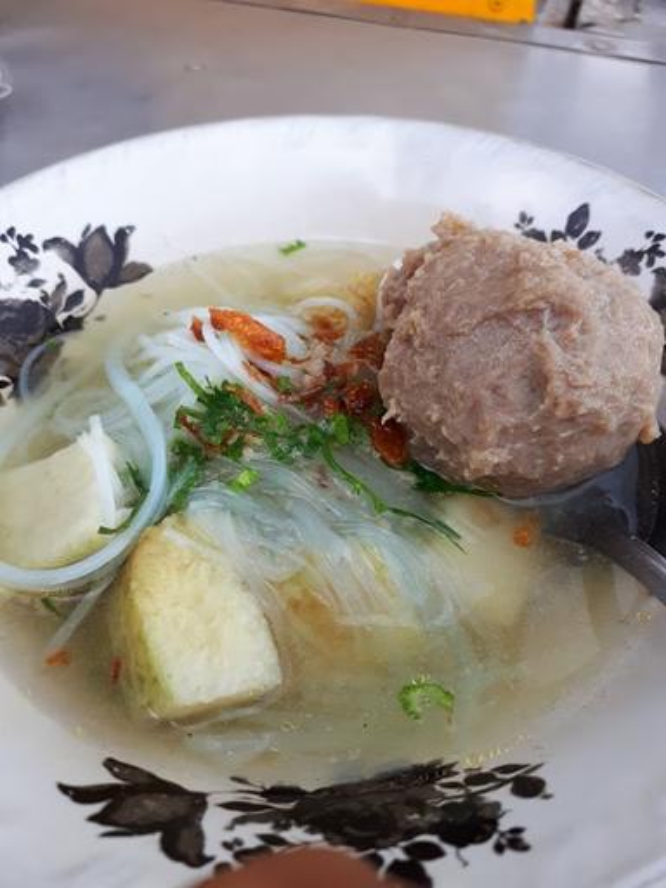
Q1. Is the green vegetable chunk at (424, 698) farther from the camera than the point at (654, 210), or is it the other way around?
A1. Farther: the point at (654, 210)

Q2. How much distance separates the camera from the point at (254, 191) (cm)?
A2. The point at (254, 191) sits about 34.5 cm away.

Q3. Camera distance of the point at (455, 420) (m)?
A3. 0.264 m or so.

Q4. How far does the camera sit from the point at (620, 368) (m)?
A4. Approximately 0.259 m.

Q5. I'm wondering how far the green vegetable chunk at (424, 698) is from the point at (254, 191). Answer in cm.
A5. ~14.4 cm

